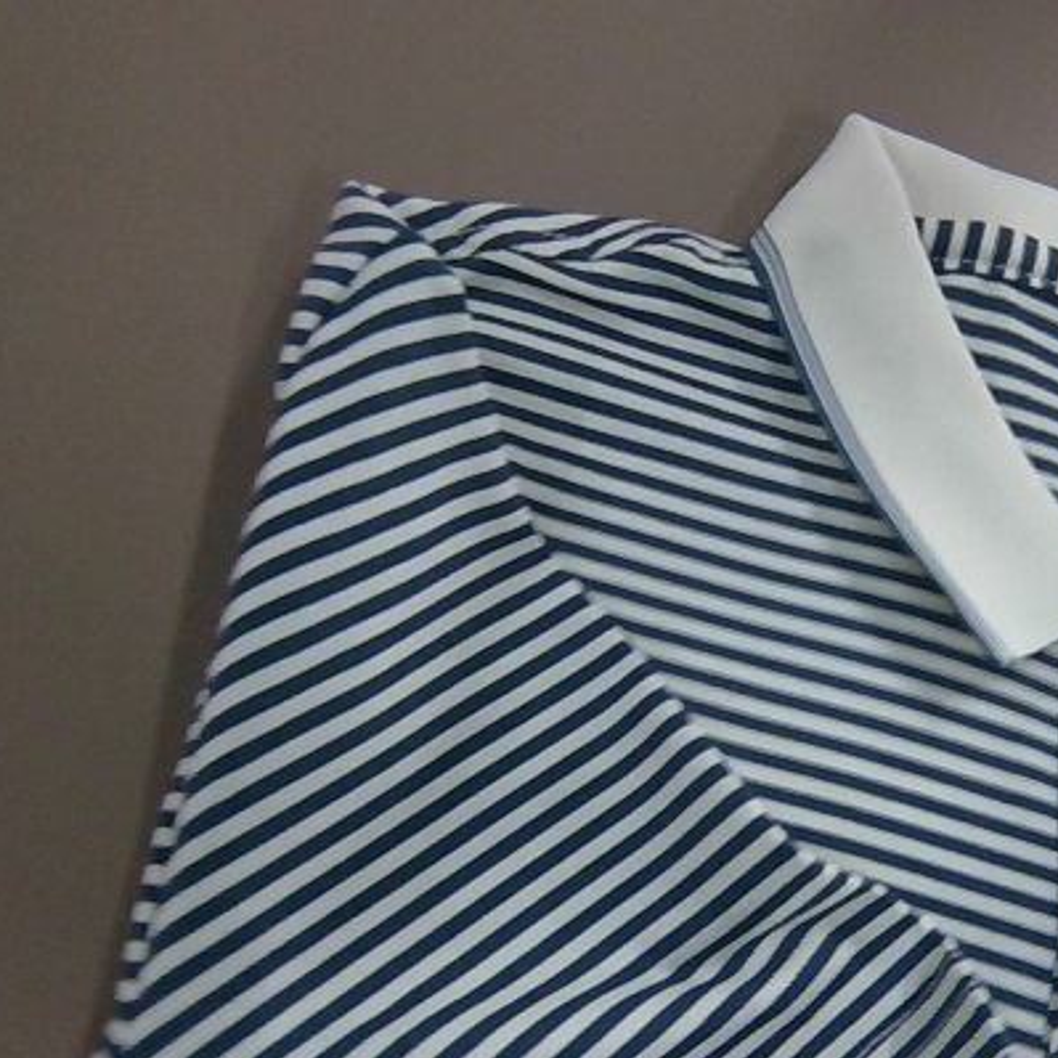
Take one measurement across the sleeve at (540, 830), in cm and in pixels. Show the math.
Physical span ≈ 15.3 cm
Edges: (197, 725), (965, 961)
Apparent span = √((965 − 197)² + (961 − 725)²) = 803 px
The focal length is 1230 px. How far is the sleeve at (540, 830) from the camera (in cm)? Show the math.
Distance = focal length × physical span ÷ apparent span = 1230 × 15.3 ÷ 803 = 23.4 cm
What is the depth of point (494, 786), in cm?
23.5
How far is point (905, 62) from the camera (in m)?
0.303
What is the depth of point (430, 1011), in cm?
21.7
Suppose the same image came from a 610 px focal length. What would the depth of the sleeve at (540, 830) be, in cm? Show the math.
Distance = focal length × physical span ÷ apparent span = 610 × 15.3 ÷ 803 = 11.6 cm
